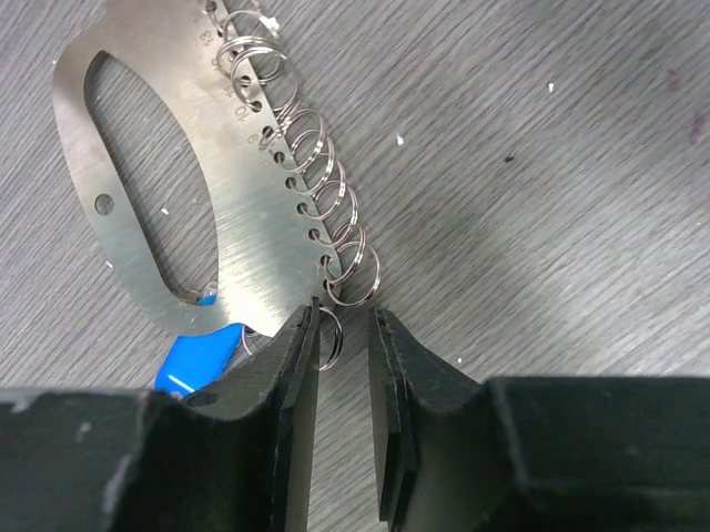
[request] Depth reading at the spot at pixel (118, 314)?
[A] 17.8 centimeters
[B] 35.7 centimeters
[C] 8.8 centimeters
[reply] A
[request] Need the farther of the spot at pixel (634, 258) and the spot at pixel (359, 419) from the camera.
[A] the spot at pixel (359, 419)
[B] the spot at pixel (634, 258)
[reply] A
[request] How far away from the viewer does the spot at pixel (519, 200) sit?
[A] 13.9 centimeters
[B] 26.4 centimeters
[reply] A
[request] Estimate depth: the spot at pixel (185, 243).
[A] 16.7 centimeters
[B] 50.0 centimeters
[C] 28.9 centimeters
[reply] A
[request] Checking: how far is the spot at pixel (653, 161) from the spot at pixel (118, 314)?
[A] 20.0 centimeters
[B] 28.5 centimeters
[reply] A
[request] Depth estimate for the spot at pixel (653, 161), please.
[A] 24.0 centimeters
[B] 12.9 centimeters
[C] 44.5 centimeters
[D] 82.6 centimeters
[reply] B
[request] What's the range from the camera to the spot at pixel (657, 51)?
[A] 26.8 centimeters
[B] 12.7 centimeters
[C] 120.4 centimeters
[D] 56.9 centimeters
[reply] B
